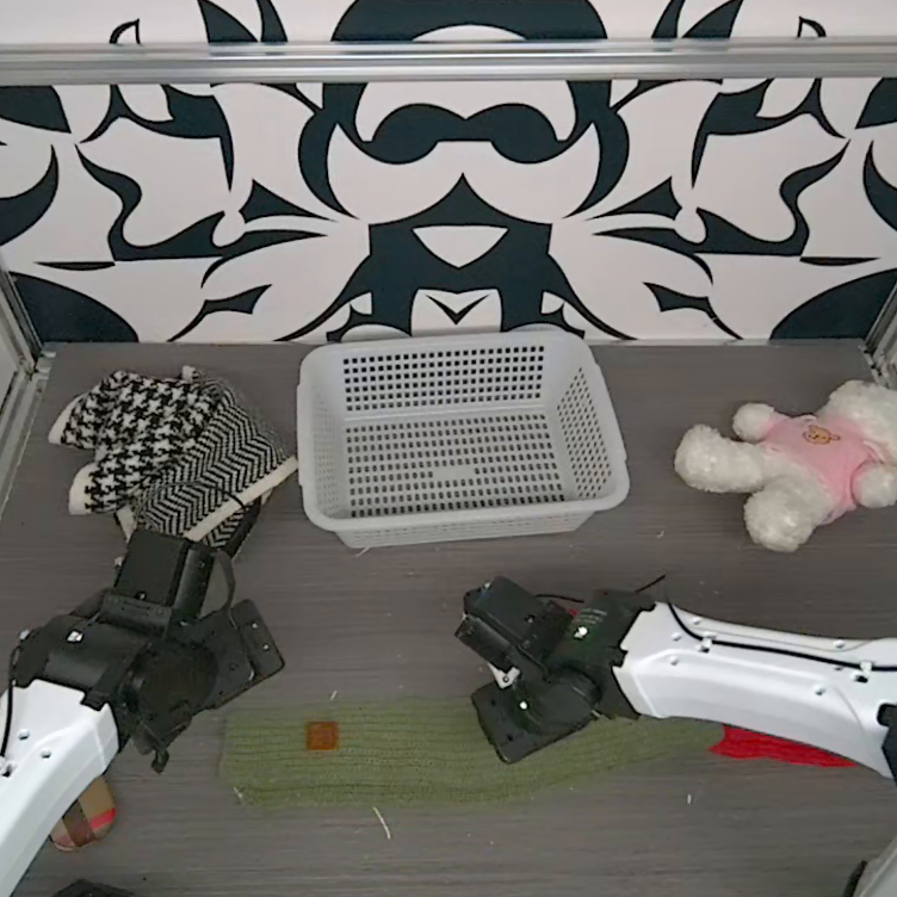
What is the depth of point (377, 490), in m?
1.07
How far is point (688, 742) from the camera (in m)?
0.87
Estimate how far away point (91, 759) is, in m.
0.53
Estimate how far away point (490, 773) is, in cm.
85.8
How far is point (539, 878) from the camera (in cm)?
81.1
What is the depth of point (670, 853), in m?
0.82
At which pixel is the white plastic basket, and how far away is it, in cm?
(400, 446), 111.3 cm
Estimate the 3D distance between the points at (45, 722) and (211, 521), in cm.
48.4
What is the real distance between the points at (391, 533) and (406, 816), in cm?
28.0
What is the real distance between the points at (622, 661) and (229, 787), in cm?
44.6
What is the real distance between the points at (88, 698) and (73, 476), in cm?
47.1
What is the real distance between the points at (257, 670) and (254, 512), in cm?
31.7
